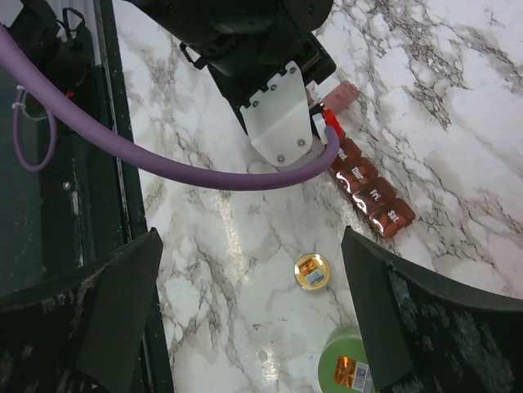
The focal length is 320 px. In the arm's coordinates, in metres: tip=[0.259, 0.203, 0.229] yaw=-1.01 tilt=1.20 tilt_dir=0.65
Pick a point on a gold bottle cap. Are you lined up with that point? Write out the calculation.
Gold bottle cap: pixel (313, 268)
Going straight down, the gripper lands at: (300, 275)
Error right in the image ≈ 0.013 m
Error up in the image ≈ 0.007 m
Image right, in the arm's axes = (cos(yaw), sin(yaw)) = (cos(-1.01), sin(-1.01)) = (0.532, -0.847)
Image up, in the arm's axes = (-sin(yaw), cos(yaw)) = (0.847, 0.532)
Move = error right × image right + error up × image up = 0.013 × (0.532, -0.847) + 0.007 × (0.847, 0.532) = (0.013, -0.007) m
New position = tip + move = (0.259, 0.203) + (0.013, -0.007) = (0.272, 0.196) m
Distance to move = √(0.013² + (-0.007)²) = 0.015 m
Lined up (within 0.02 m)? 0.015 < 0.02, so yes
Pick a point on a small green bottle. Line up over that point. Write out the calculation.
Small green bottle: pixel (344, 372)
Going straight down, the gripper lands at: (300, 275)
Error right in the image ≈ 0.037 m
Error up in the image ≈ -0.074 m
Image right, in the arm's axes = (cos(yaw), sin(yaw)) = (cos(-1.01), sin(-1.01)) = (0.532, -0.847)
Image up, in the arm's axes = (-sin(yaw), cos(yaw)) = (0.847, 0.532)
Move = error right × image right + error up × image up = 0.037 × (0.532, -0.847) + (-0.074) × (0.847, 0.532) = (-0.043, -0.071) m
New position = tip + move = (0.259, 0.203) + (-0.043, -0.071) = (0.216, 0.132) m
Distance to move = √((-0.043)² + (-0.071)²) = 0.083 m
Lined up before the move (within 0.02 m)? 0.083 ≥ 0.02, so no
